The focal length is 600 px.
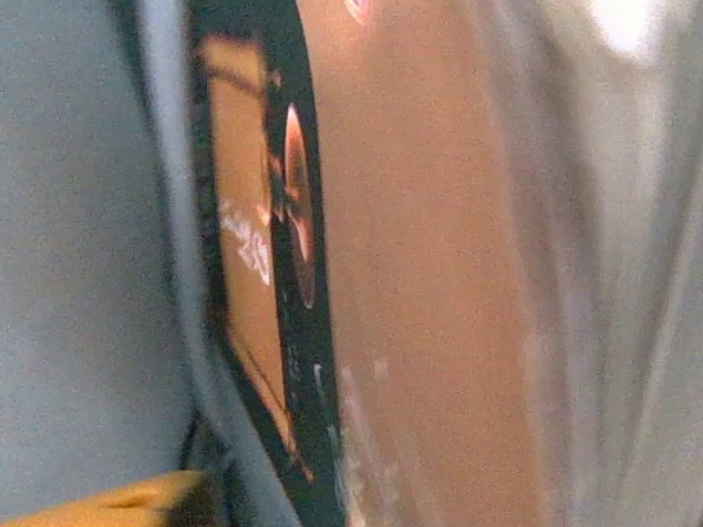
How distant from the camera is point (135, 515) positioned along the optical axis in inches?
3.01

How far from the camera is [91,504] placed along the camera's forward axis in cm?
8.1

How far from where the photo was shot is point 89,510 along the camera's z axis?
78mm

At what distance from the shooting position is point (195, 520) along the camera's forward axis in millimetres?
88

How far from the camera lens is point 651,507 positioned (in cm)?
5.8
